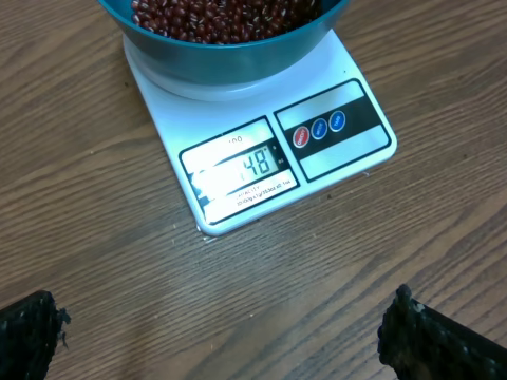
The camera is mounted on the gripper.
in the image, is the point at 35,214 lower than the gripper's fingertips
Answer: No.
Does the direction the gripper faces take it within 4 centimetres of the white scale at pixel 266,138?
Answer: yes
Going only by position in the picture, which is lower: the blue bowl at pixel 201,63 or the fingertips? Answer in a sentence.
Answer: In the picture, the fingertips appear lower than the blue bowl at pixel 201,63.
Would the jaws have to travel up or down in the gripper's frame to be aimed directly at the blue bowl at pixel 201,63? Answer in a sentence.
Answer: For pointing at the blue bowl at pixel 201,63, the required vertical shift in the gripper's own frame is up.
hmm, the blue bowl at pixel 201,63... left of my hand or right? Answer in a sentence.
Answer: From the hand's current position, the blue bowl at pixel 201,63 is to the left.
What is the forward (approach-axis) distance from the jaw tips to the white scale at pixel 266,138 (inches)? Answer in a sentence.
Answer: Only counting the approach direction, the white scale at pixel 266,138 is forward of the fingertip plane by 6.3 inches.
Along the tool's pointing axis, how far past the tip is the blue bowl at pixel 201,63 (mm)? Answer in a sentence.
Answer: In the pointing direction, the distance still to close between the jaws and the blue bowl at pixel 201,63 is 122 millimetres.
